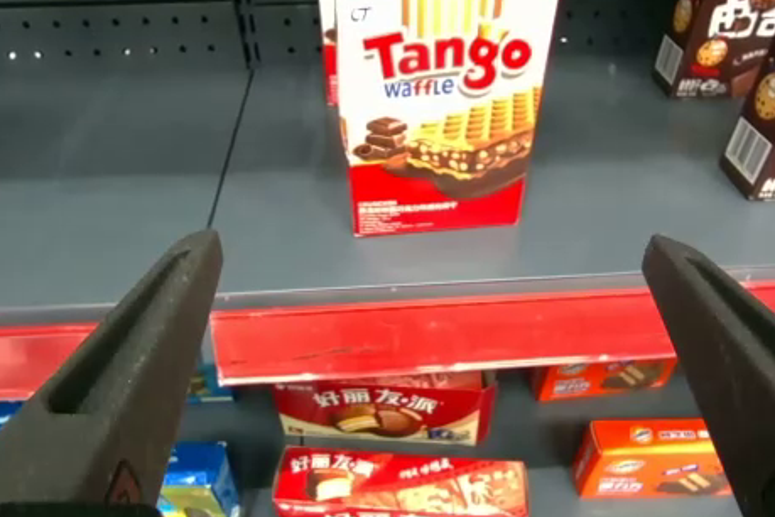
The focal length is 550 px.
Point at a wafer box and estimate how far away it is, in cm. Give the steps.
Location: (441, 87)
Edges: (338, 98), (541, 98)
Apparent span = 541 - 338 = 203 px
True span ~ 9.9 cm
Distance from the camera = focal length * true span / apparent span = 550 * 9.9 / 203 = 26.8 cm
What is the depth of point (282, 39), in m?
0.463
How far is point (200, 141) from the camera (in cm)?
38.7
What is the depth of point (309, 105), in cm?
42.4
